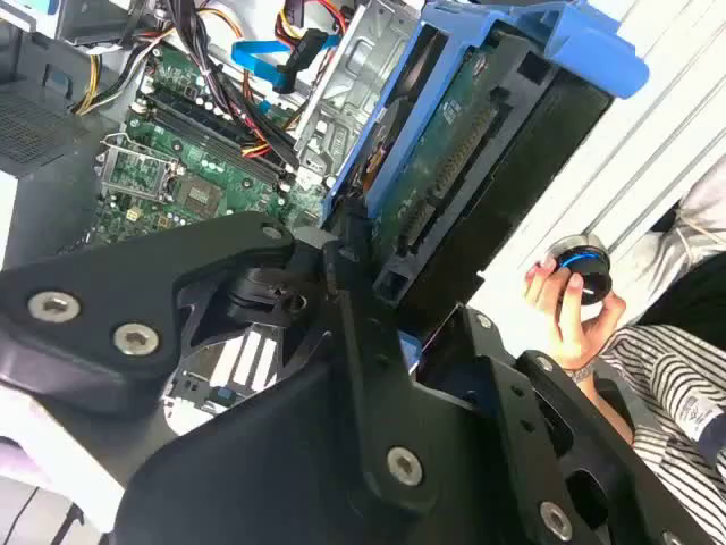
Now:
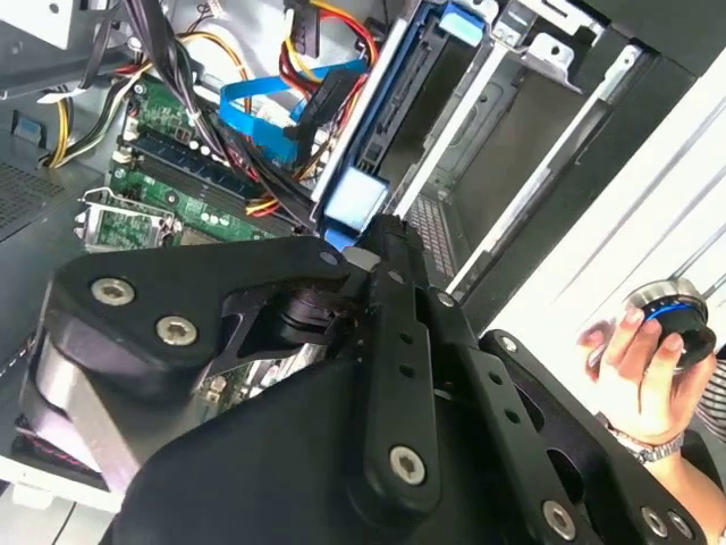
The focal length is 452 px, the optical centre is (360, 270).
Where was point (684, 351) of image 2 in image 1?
[588, 291]
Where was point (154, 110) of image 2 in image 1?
[168, 71]
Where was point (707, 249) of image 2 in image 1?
[610, 209]
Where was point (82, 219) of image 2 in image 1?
[101, 159]
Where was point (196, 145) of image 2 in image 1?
[201, 101]
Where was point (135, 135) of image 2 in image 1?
[152, 90]
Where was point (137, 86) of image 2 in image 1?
[155, 50]
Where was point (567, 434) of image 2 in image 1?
on the gripper
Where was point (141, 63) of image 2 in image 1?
[161, 30]
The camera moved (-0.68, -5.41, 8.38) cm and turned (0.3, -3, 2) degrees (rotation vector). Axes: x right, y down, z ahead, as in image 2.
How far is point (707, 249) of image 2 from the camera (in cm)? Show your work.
Match in image 1: (610, 209)
Lens distortion: small
Corrected for the turn = (610, 209) rotated by (-0.3, 3, -2) degrees = (639, 200)
Parallax in x = 639 - 707 = -68 px
Pixels from centre = 639 - 360 = 279 px
Depth = (focal length * move right - pixels from centre * move ahead) / parallax = (452 * (-0.68) - 279 * 8.38) / (-68) = (-307.36 - 2338.02) / (-68) = -2645.38 / (-68) = 38.9 cm
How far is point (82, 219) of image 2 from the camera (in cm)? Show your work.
Match in image 1: (101, 159)
Lens distortion: small
Corrected for the turn = (101, 159) rotated by (-0.3, 3, -2) degrees = (128, 173)
Parallax in x = 128 - 82 = 46 px
Pixels from centre = 128 - 360 = -232 px
Depth = (focal length * move right - pixels from centre * move ahead) / parallax = (452 * (-0.68) - (-232) * 8.38) / 46 = (-307.36 - (-1944.16)) / 46 = 1636.8 / 46 = 35.6 cm
